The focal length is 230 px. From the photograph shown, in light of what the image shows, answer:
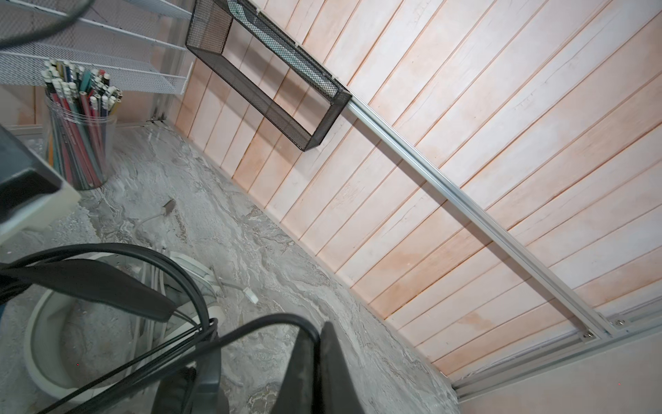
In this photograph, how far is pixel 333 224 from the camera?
2.199ft

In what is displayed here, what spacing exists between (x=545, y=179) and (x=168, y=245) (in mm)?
775

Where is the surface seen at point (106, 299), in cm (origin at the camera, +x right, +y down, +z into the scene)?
(-14.6, 6.4, 16.2)

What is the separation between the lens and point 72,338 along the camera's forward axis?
0.297m

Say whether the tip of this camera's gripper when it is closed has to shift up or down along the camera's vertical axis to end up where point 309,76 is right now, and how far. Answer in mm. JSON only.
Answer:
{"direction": "up", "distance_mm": 274}

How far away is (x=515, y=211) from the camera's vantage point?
517 mm

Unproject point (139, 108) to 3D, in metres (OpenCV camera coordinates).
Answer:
(-0.494, -0.249, 0.653)

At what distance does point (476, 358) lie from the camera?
0.657 metres

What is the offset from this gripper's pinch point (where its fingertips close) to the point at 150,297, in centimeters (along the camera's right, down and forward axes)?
(-12.8, 2.0, 8.9)

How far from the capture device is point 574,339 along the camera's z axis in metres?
0.536

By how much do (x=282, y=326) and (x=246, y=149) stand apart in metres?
0.460

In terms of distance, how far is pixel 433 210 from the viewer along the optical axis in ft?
1.884

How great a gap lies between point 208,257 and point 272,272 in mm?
147

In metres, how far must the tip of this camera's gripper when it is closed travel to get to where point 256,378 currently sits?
0.383

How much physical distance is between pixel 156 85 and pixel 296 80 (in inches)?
12.42

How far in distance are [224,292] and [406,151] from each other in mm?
472

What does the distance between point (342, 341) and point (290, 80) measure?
60.8 centimetres

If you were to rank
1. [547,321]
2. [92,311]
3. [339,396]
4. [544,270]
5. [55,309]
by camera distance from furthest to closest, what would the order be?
[547,321] > [544,270] > [92,311] > [55,309] > [339,396]

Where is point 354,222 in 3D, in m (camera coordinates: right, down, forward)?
(0.111, 0.053, 0.649)

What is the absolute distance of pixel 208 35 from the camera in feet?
1.682

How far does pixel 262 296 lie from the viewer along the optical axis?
1.620 feet

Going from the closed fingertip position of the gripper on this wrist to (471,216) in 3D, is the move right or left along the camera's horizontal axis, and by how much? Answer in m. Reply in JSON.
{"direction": "right", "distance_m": 0.348}

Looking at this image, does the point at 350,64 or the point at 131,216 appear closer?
the point at 131,216

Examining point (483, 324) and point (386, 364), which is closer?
point (386, 364)

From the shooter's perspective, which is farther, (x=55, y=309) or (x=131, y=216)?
(x=131, y=216)

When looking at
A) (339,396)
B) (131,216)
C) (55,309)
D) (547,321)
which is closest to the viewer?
(339,396)

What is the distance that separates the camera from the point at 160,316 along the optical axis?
0.591ft
